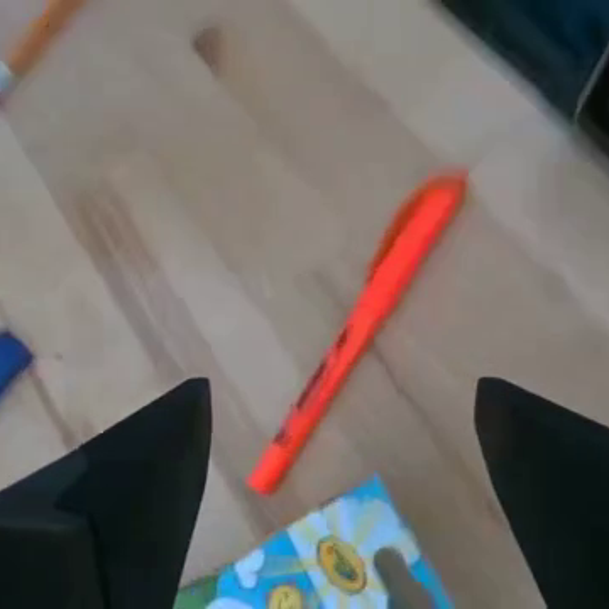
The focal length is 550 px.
Input: Bucketing x into two bins where bin 0 is the right half, which does the pencil at <41, 32> fall in, column 0 or column 1?
Output: Column 1.
Input: Would a small leftward step of the gripper, as seen by the wrist camera, shrink its side-to-side gap to the pencil at <41, 32>?
Output: Yes.
